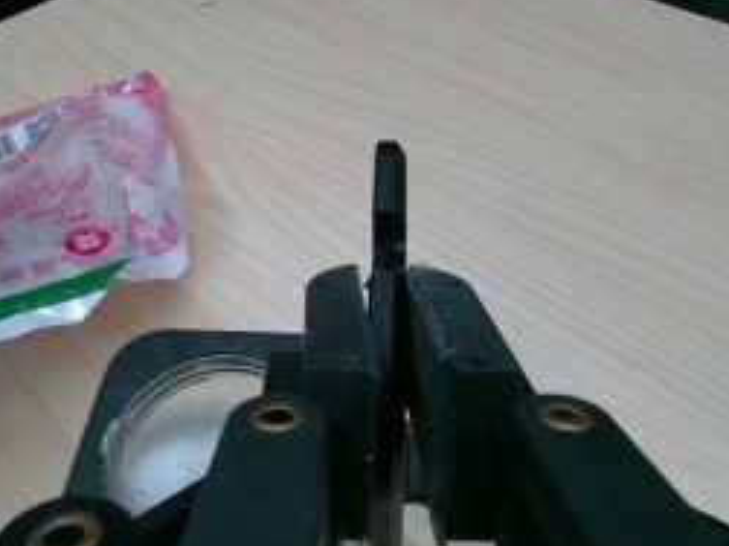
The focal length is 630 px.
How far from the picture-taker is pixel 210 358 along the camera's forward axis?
0.186 metres

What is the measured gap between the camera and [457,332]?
0.085 meters

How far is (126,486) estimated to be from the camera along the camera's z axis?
0.556ft

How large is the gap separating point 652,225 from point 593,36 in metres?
0.185

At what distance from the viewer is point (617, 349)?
0.937 ft

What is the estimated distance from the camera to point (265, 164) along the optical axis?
36.6cm

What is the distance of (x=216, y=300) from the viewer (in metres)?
0.302

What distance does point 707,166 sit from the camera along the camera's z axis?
363 mm

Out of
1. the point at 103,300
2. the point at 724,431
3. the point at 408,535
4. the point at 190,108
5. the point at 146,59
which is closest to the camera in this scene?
the point at 408,535

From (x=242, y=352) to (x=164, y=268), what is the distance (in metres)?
0.099

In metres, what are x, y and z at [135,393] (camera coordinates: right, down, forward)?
(-0.066, 0.035, 0.178)

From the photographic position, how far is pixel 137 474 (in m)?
0.175

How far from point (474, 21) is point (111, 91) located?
26.1cm

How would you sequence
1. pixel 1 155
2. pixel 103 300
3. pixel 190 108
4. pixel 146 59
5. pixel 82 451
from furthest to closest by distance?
pixel 146 59 > pixel 190 108 > pixel 1 155 > pixel 103 300 > pixel 82 451

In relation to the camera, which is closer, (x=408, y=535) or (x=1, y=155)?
(x=408, y=535)

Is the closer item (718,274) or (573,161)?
(718,274)

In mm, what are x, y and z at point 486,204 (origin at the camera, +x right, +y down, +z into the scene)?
(65, -37, 345)

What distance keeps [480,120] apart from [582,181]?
0.244 feet

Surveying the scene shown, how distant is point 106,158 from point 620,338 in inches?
9.68

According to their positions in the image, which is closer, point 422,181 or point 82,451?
point 82,451

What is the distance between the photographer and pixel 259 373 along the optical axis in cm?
18.6

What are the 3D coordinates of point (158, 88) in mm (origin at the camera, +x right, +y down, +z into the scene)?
(-133, -118, 399)
